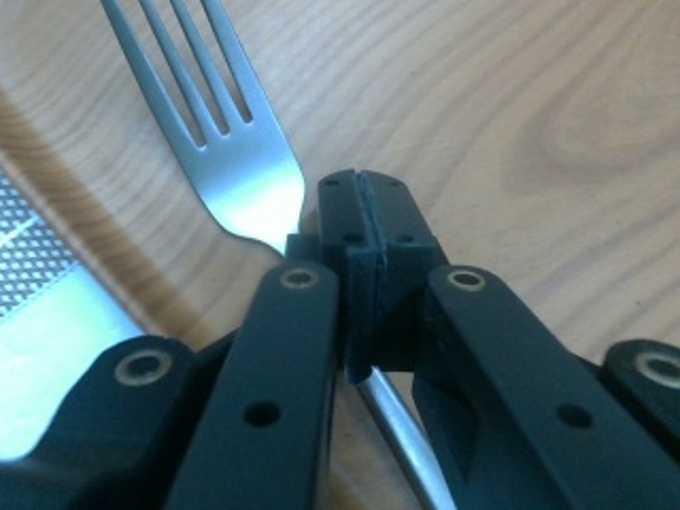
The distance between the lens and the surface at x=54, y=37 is 3.7 in.
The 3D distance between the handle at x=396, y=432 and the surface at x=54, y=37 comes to 4.4 in.
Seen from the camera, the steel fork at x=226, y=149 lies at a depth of 4.0 in.
